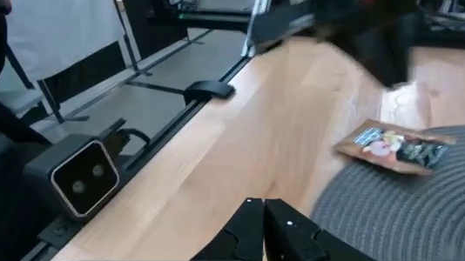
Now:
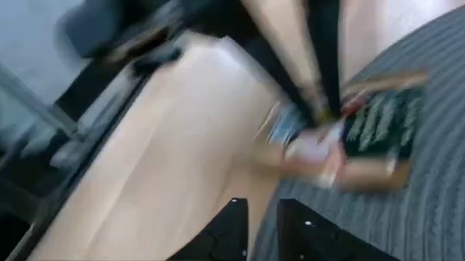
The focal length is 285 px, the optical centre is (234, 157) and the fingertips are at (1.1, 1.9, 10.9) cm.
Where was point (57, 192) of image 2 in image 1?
[124, 166]
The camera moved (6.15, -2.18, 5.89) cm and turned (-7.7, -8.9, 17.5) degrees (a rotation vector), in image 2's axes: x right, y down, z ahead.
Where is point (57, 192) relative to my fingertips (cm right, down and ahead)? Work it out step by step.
In image 1: (124, 166)
Lens distortion: small
Without the rotation = (124, 166) rotated by (7.7, 8.9, -17.5) degrees = (174, 153)
Shift in x = 174 - 57 = 117 px
Pixels from centre = 174 - 234 = -60 px
Depth = (focal length * move right - pixels from centre * move ahead) / shift = (285 * 6.15 - (-60) * 5.89) / 117 = (1752.75 - (-353.4)) / 117 = 2106.15 / 117 = 18.0 cm
Right of the camera ~ -11.4 cm
Down from the camera ~ 2.2 cm
Offset = (right, down, depth) - fingertips = (-11.4, 2.2, 18.0) - (1.1, 1.9, 10.9) = (-12.5, 0.3, 7.1) cm
Would the fingertips close on that exact spot? no
